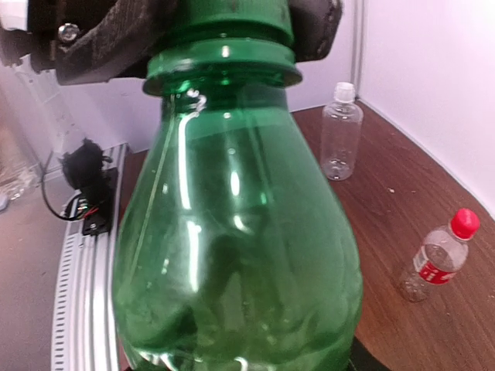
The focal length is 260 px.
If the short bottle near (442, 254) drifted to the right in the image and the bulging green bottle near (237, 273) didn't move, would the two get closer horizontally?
no
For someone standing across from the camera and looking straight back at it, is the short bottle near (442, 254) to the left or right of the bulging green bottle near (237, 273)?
left
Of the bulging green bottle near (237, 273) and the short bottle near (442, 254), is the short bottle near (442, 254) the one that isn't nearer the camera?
yes
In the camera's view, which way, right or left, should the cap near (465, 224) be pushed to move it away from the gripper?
right
